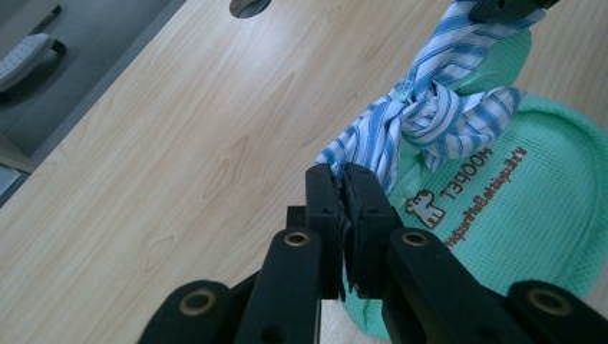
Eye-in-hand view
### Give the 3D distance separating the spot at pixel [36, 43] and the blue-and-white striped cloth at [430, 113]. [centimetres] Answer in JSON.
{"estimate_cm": 167.7}

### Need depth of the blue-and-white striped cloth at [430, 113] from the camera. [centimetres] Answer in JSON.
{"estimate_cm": 11.5}

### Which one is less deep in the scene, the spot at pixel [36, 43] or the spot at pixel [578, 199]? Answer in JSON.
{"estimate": "spot at pixel [578, 199]"}

